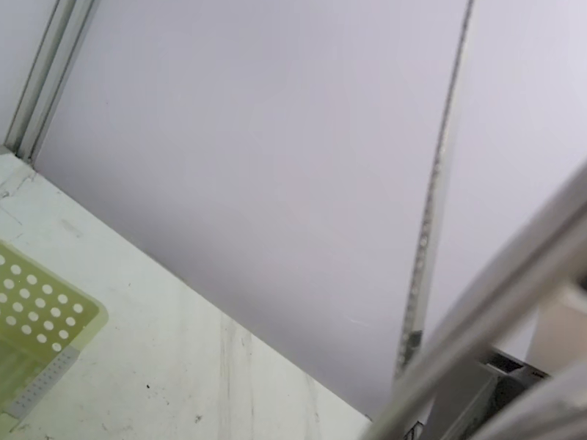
The scene depth at the spot at pixel 411,405 is 76mm.
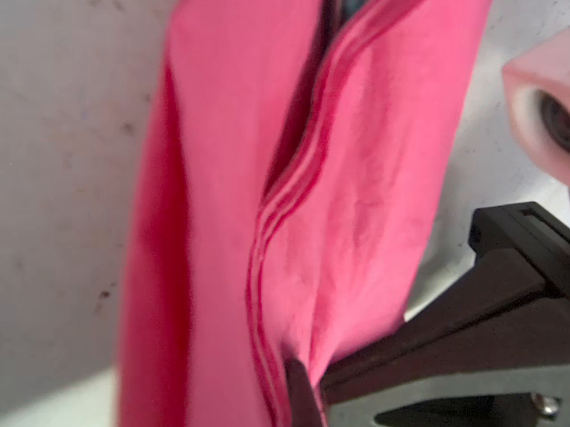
The scene depth at the spot at pixel 97,321 is 87mm.
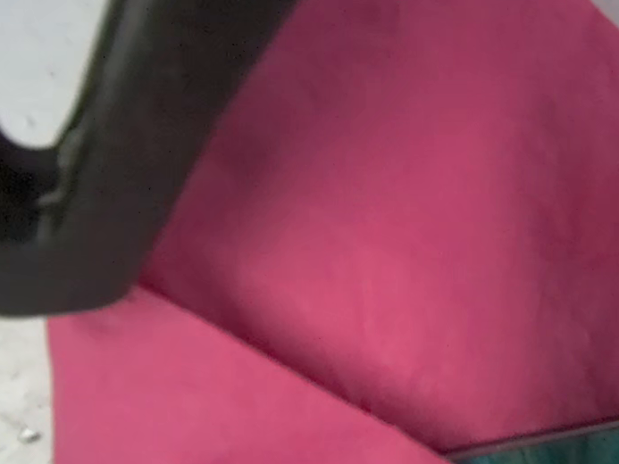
The scene depth at the napkin at 426,171 is 110mm.
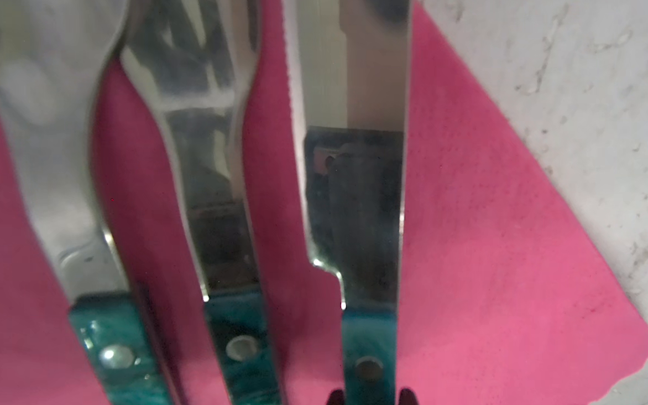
The scene depth at the silver spoon at 25,73 is 61mm.
